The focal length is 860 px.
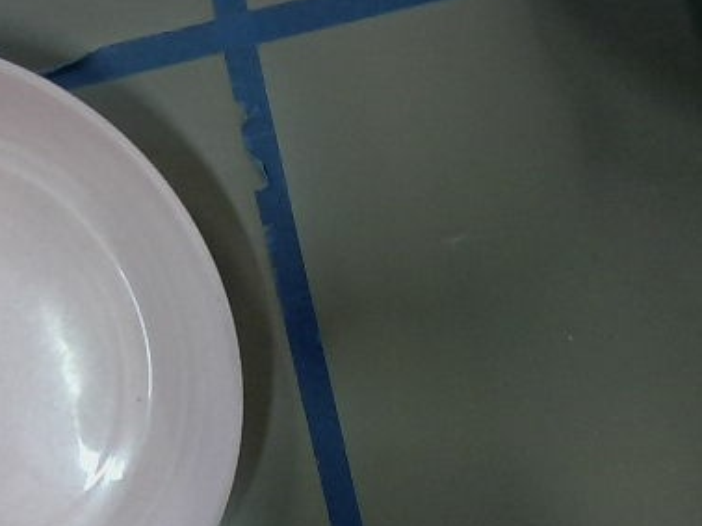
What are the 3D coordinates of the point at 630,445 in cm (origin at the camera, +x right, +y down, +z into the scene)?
(8.6, 5.6, 26.8)

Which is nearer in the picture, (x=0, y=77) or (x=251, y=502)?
(x=0, y=77)

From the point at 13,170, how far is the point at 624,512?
0.214 meters

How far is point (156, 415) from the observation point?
26.2 cm

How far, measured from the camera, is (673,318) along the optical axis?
0.265m

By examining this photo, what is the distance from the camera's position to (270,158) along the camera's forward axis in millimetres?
258

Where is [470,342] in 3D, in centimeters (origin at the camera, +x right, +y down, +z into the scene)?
(3.6, 2.4, 26.4)

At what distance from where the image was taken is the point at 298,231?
260 millimetres

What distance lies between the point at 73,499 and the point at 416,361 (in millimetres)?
117

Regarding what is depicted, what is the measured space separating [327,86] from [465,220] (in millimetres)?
57

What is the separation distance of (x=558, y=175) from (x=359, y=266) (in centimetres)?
6.4

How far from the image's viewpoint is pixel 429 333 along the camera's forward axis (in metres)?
0.264

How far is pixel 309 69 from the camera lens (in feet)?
0.839

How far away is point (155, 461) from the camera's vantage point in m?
0.264

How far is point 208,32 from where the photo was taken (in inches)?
10.00

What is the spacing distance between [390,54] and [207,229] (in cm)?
7.5

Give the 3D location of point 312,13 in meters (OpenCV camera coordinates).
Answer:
(-0.011, -0.072, 0.254)

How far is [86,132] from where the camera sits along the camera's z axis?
0.244m

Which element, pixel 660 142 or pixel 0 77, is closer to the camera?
pixel 0 77

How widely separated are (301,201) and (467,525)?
11.3 cm
